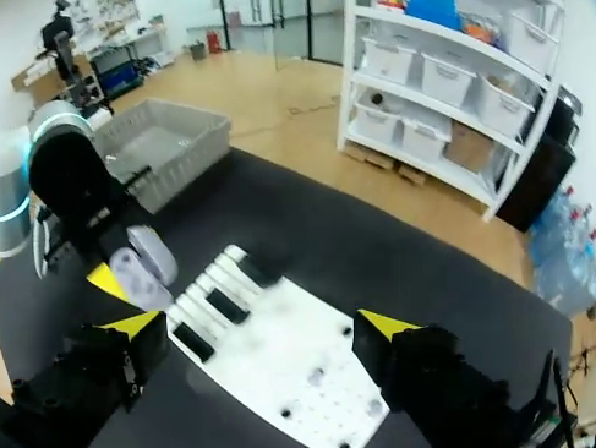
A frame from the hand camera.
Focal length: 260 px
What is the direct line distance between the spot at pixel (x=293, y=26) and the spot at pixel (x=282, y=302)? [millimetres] 3708 mm
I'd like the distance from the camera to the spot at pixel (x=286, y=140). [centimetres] 184.3 cm
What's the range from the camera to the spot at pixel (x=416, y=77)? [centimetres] 123.6 cm
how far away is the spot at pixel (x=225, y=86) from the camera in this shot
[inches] 99.0 in
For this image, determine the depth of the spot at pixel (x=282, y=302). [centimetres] 31.4 cm
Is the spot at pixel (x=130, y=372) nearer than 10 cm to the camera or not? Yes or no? yes
